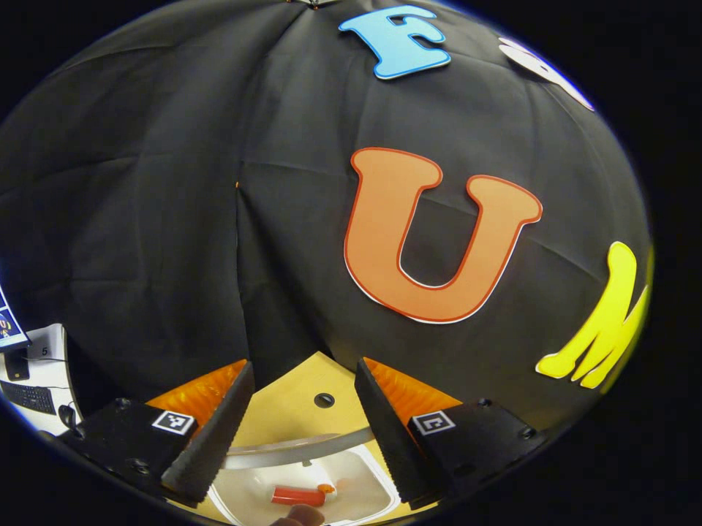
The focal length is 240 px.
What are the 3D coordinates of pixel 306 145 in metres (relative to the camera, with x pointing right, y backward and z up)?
(-0.083, -0.424, 0.280)

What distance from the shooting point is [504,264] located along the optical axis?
303 mm

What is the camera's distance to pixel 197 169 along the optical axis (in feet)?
1.359

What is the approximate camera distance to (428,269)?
14.41 inches

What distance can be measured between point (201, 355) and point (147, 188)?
0.572 metres

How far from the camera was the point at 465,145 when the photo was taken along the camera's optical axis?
0.294 meters

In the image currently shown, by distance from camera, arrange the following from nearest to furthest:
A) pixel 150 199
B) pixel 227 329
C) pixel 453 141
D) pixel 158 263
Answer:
pixel 453 141 → pixel 150 199 → pixel 158 263 → pixel 227 329

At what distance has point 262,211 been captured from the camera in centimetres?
49.7

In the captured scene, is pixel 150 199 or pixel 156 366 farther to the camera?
pixel 156 366

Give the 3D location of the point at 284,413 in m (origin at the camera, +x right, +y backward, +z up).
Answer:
(-0.153, -0.468, -0.441)

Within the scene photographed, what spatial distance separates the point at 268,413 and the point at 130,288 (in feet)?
1.694

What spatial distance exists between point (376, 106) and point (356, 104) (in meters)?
0.043

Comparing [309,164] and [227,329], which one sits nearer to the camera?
[309,164]

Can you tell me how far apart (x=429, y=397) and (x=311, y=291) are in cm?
41.8

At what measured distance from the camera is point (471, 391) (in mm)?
349

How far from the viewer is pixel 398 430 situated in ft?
0.237

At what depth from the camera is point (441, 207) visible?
0.338 meters
